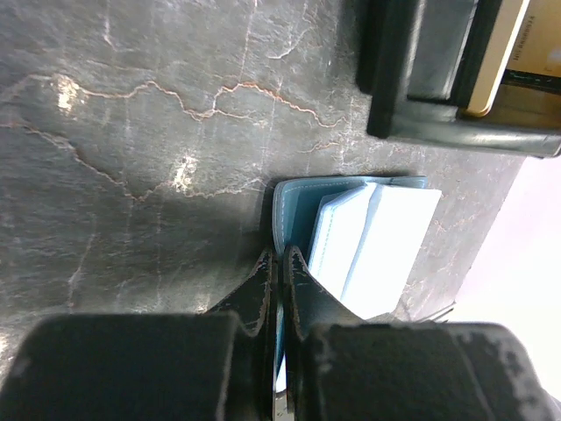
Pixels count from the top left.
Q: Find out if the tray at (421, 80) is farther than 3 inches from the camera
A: Yes.
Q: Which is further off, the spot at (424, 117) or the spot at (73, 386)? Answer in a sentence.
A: The spot at (424, 117), it's more distant.
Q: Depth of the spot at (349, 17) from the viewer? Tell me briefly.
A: Looks like 5.1 inches.
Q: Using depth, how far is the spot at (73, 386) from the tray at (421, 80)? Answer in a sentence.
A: I'd say 4.8 inches.
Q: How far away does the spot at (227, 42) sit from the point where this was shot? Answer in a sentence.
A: The camera is 3.8 inches from the spot at (227, 42).
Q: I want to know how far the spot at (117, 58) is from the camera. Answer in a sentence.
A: Its depth is about 3.1 inches.
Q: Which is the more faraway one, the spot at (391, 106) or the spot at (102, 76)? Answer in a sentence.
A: The spot at (391, 106) is further away.
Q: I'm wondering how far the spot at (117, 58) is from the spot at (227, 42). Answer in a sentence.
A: I'd say 1.2 inches.
